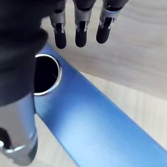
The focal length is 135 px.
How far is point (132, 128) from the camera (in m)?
0.10
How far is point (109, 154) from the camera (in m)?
0.10
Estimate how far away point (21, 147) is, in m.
0.10
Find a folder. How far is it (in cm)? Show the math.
Location: (101, 129)
Edge pixels: (66, 150), (111, 101)
Apparent span = √((111 - 66)² + (150 - 101)²) = 67 px
True span ≈ 6.2 cm
Distance from the camera = focal length × true span / apparent span = 135 × 6.2 / 67 = 12.5 cm
